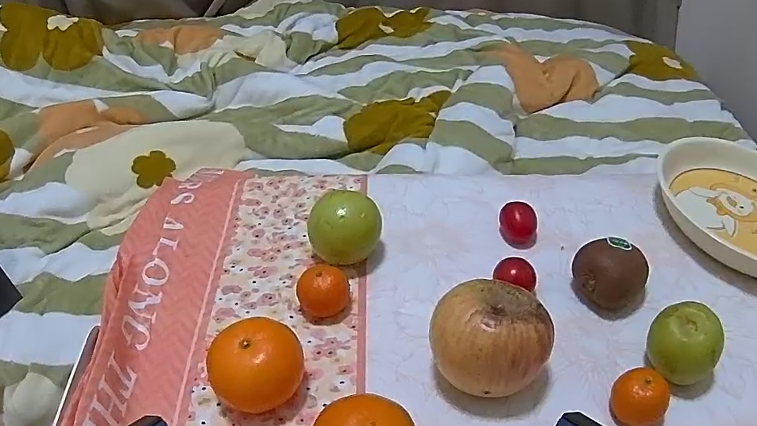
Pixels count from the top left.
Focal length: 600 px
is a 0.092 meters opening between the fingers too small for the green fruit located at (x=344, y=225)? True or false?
false

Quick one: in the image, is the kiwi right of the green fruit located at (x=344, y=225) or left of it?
right

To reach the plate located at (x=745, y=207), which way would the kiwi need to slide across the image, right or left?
right

